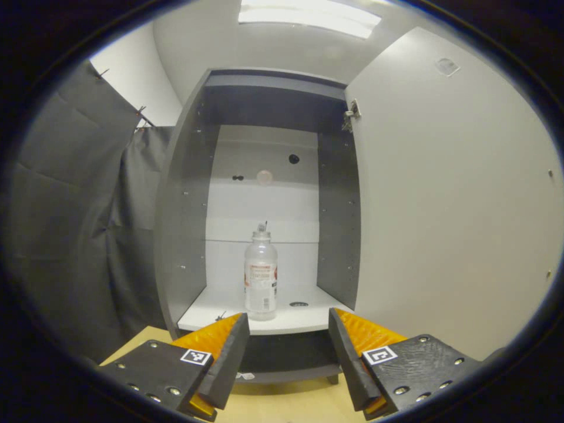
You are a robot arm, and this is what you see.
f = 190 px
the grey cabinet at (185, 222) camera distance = 37.3 cm
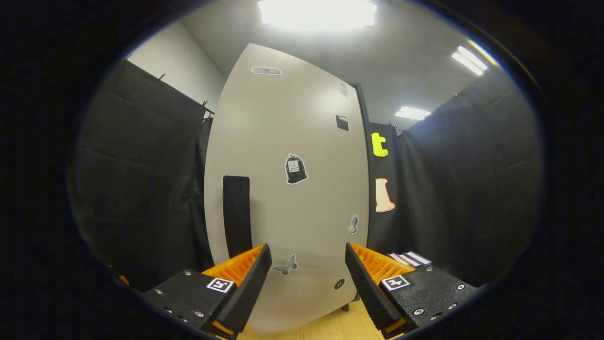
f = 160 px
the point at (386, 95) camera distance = 116.4 cm
